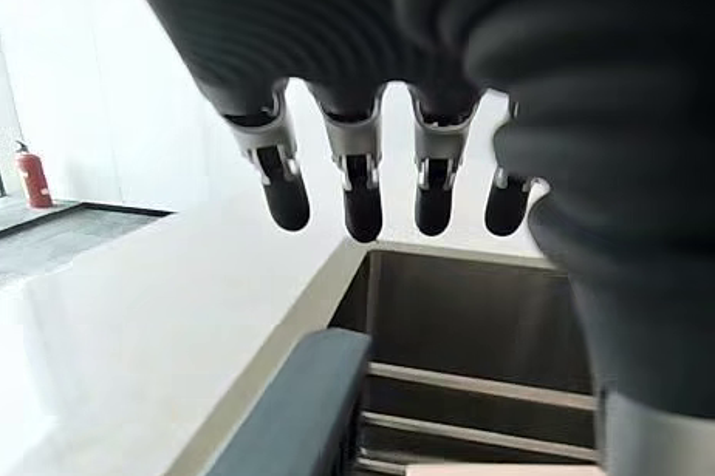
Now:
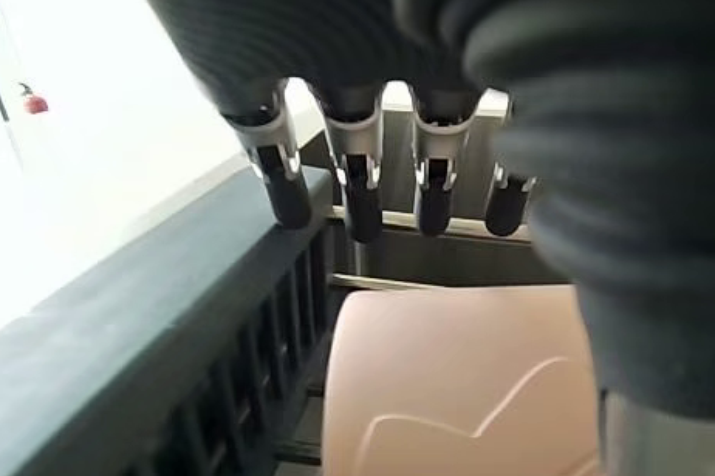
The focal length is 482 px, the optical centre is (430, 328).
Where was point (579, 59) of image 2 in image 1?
on the gripper
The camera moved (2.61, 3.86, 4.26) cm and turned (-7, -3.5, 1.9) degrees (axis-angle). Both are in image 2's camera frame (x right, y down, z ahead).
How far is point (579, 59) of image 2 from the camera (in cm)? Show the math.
In image 1: it moves with the camera, so can't triangulate
Depth by eye ~ 4.5 cm
